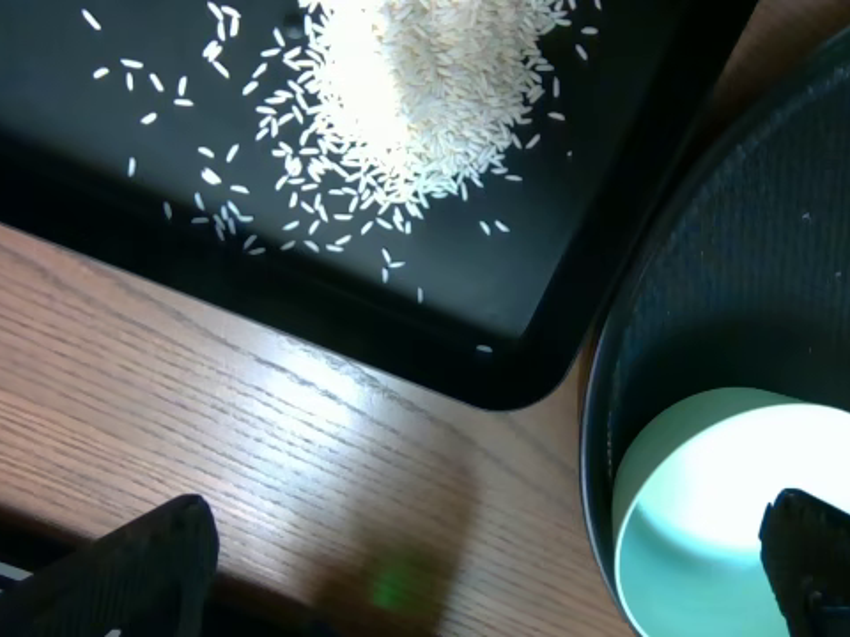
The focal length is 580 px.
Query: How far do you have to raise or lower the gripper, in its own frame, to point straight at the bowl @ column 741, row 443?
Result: down by 0.089m
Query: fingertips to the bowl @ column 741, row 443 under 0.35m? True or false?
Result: true
